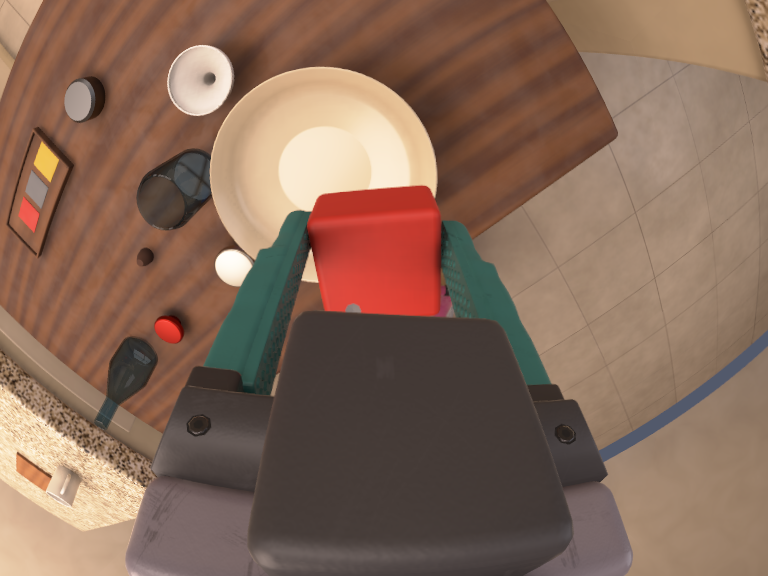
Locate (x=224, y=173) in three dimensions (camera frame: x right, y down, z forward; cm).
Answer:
(-16.6, -11.9, 34.3)

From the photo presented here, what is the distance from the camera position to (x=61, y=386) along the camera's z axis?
24.56 inches

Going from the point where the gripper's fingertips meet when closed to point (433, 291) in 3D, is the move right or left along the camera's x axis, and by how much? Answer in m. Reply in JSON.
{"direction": "right", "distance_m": 0.026}

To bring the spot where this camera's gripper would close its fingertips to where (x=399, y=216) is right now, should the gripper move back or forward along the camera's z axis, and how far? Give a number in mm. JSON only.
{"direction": "back", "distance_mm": 25}

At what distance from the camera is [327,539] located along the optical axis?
25 millimetres

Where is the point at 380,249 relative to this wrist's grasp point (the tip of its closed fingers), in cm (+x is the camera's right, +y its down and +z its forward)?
(0.2, 1.0, -1.8)

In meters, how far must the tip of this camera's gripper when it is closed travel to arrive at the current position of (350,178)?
0.237

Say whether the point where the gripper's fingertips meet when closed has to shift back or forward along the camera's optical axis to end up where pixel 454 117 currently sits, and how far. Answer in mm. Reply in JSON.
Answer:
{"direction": "forward", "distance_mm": 211}

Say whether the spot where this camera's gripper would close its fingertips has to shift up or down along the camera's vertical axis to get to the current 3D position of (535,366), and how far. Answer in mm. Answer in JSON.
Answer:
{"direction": "down", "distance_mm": 47}

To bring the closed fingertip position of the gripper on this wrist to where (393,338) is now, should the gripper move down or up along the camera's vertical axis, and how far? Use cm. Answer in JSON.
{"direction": "down", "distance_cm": 3.3}

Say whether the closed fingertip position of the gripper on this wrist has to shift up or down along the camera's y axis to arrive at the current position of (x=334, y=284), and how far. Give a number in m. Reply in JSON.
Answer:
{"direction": "down", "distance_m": 0.025}

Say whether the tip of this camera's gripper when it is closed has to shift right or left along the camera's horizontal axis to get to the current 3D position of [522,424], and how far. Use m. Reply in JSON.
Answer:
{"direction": "right", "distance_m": 0.019}

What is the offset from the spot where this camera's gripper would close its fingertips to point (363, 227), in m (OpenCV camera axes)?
(-0.004, 0.002, -0.023)

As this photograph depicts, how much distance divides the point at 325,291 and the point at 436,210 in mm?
60

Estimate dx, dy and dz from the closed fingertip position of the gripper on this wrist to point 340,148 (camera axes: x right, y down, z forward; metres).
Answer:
(-0.042, -0.121, 0.196)

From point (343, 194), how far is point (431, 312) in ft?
0.223

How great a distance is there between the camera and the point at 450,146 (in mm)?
398

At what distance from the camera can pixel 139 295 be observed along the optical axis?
50.4cm

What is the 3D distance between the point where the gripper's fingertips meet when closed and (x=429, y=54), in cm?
28.7

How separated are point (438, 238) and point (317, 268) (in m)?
0.053
